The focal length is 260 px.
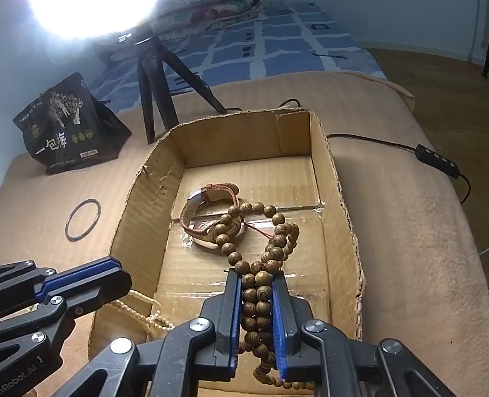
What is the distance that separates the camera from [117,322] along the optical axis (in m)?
0.167

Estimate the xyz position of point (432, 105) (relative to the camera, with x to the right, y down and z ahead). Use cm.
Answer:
(80.4, -41.5, 83.2)

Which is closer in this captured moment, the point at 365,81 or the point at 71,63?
the point at 365,81

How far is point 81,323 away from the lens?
0.690 feet

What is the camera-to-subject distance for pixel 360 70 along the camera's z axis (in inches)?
16.69

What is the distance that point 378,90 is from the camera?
36.3 centimetres

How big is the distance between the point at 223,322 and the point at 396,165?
0.881 ft

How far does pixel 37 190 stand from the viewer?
0.395m

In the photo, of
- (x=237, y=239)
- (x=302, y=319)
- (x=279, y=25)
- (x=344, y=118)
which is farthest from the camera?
(x=279, y=25)

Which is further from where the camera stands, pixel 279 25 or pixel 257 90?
pixel 279 25

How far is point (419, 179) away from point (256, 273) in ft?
0.779

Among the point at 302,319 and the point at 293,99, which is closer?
the point at 302,319

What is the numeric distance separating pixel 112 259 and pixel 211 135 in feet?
0.613

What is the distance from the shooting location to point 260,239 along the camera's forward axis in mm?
229

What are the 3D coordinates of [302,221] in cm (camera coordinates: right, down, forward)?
(5.3, 2.2, 23.0)

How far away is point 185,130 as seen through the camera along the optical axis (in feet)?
0.911

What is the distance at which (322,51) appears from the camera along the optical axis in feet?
1.699

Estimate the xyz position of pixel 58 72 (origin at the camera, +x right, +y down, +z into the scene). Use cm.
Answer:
(-71.9, -49.3, 69.9)

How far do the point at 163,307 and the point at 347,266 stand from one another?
0.158 m

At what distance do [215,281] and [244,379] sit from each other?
8.8 centimetres

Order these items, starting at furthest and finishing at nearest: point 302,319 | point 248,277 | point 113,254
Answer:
point 113,254
point 248,277
point 302,319

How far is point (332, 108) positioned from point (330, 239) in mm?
234

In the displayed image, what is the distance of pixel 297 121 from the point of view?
0.258 meters
